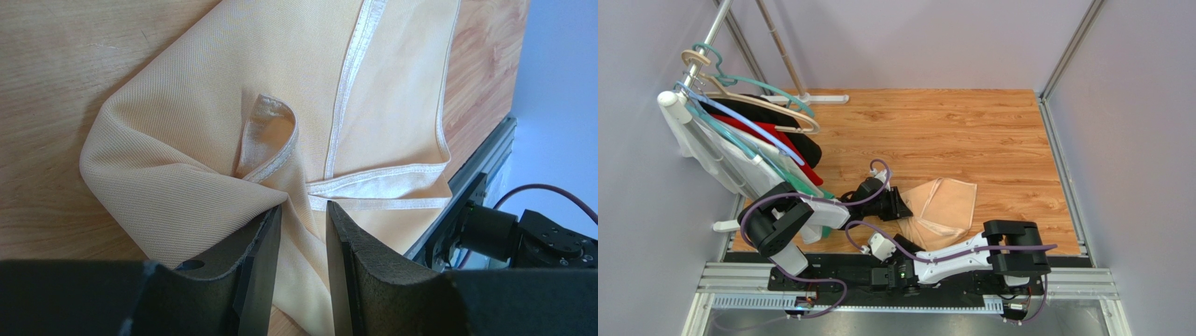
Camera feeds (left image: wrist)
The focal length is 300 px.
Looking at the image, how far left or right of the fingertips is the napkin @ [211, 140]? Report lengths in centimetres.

left: 4 centimetres

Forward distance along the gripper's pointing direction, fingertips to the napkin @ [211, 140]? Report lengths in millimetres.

7 millimetres

